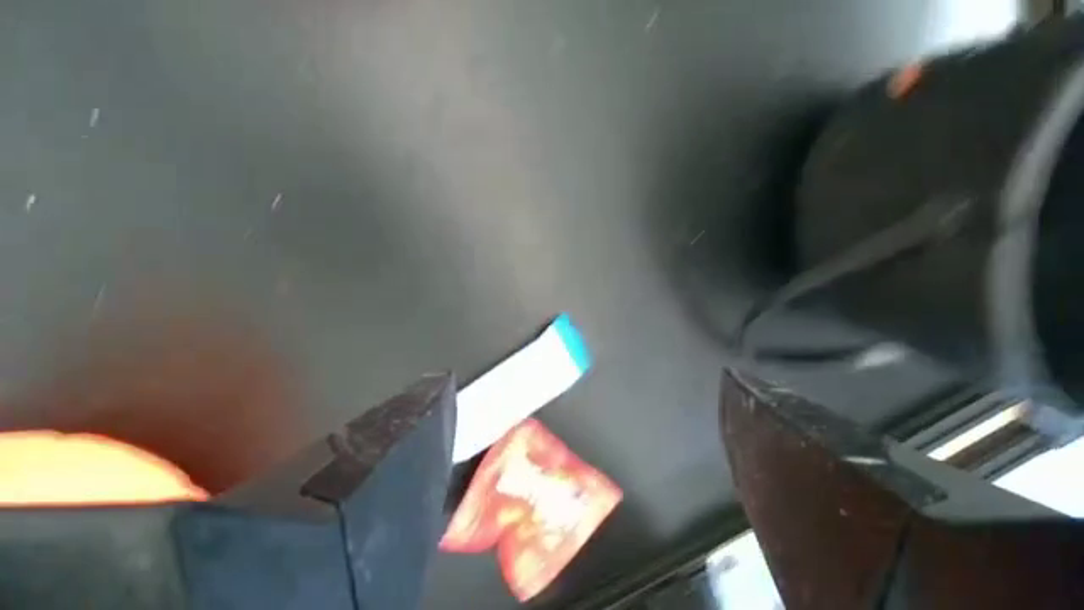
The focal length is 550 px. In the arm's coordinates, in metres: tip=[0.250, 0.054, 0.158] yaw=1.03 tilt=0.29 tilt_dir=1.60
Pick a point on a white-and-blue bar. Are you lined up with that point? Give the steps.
White-and-blue bar: pixel (515, 382)
Spot straight below the gripper: (479, 272)
Offset right in the image ≈ 0.016 m
Offset up in the image ≈ -0.056 m
Image right, in the arm's axes = (cos(yaw), sin(yaw)) = (cos(1.03), sin(1.03)) = (0.515, 0.857)
Image up, in the arm's axes = (-sin(yaw), cos(yaw)) = (-0.857, 0.515)
Move = offset right × image right + offset up × image up = 0.016 × (0.515, 0.857) + (-0.056) × (-0.857, 0.515) = (0.056, -0.015) m
Goal = tip + move = (0.250, 0.054) + (0.056, -0.015) = (0.306, 0.039) m
Length of the move = √(0.056² + (-0.015)²) = 0.058 m
Lined up (within 0.02 m)? 0.058 ≥ 0.02, so no
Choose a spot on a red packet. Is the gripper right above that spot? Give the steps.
Red packet: pixel (534, 492)
Spot straight below the gripper: (479, 272)
Offset right in the image ≈ 0.026 m
Offset up in the image ≈ -0.121 m
Image right, in the arm's axes = (cos(yaw), sin(yaw)) = (cos(1.03), sin(1.03)) = (0.515, 0.857)
Image up, in the arm's axes = (-sin(yaw), cos(yaw)) = (-0.857, 0.515)
Move = offset right × image right + offset up × image up = 0.026 × (0.515, 0.857) + (-0.121) × (-0.857, 0.515) = (0.117, -0.040) m
Goal = tip + move = (0.250, 0.054) + (0.117, -0.040) = (0.367, 0.014) m
Length of the move = √(0.117² + (-0.040)²) = 0.124 m
Lined up (within 0.02 m)? 0.124 ≥ 0.02, so no
